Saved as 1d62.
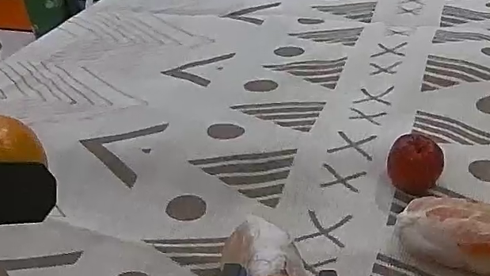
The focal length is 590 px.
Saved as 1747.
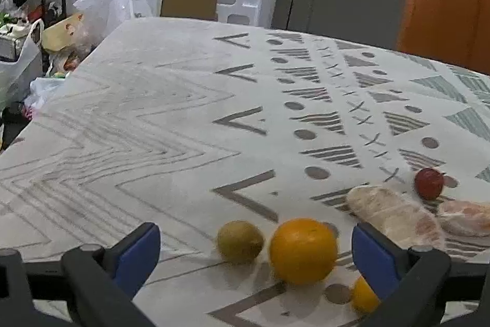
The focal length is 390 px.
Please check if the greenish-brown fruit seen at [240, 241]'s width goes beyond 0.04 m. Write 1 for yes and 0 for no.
0
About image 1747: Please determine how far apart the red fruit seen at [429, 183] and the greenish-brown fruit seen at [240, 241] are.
0.159 m.
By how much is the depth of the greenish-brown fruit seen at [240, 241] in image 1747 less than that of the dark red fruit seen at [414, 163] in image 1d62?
0.037 m.
